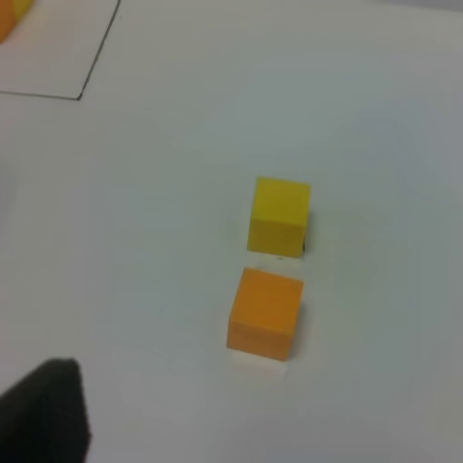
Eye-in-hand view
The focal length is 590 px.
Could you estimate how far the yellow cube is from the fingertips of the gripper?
11.6 inches
